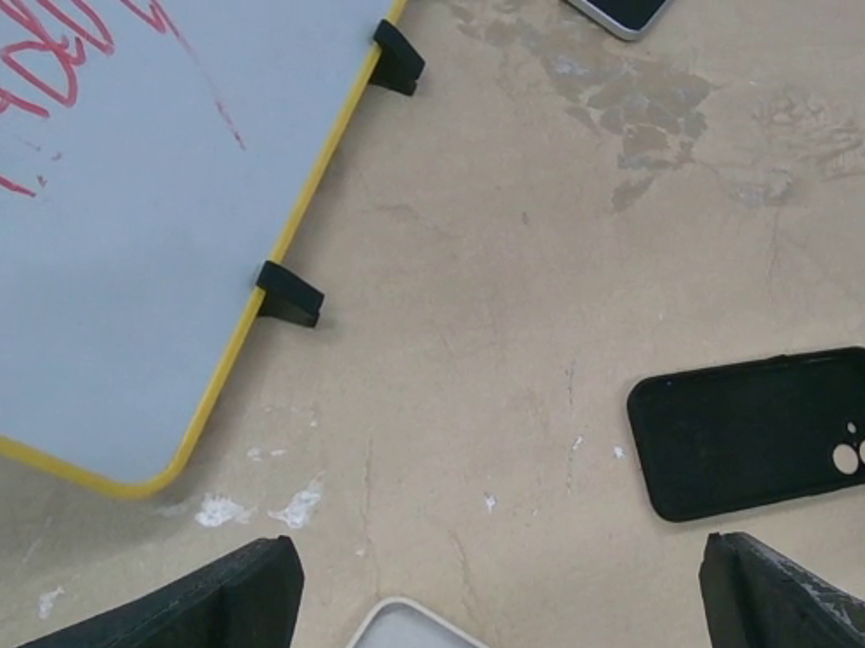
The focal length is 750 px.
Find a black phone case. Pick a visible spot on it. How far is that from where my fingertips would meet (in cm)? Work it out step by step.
Where the fingertips would meet: pixel (503, 550), depth ≈ 14.8 cm
Black phone case: pixel (744, 426), depth ≈ 39.5 cm
Forward = object depth − fingertip depth = 39.5 − 14.8 = 24.7 cm
Right of the fingertips ≈ 11.4 cm
Down from the fingertips ≈ -2.4 cm
Distance = √(forward² + right² + down²) = √(24.7² + 11.4² + (-2.4)²) = 27.3 cm
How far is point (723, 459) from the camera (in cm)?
38.7
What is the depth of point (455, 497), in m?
0.356
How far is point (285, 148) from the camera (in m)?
0.340
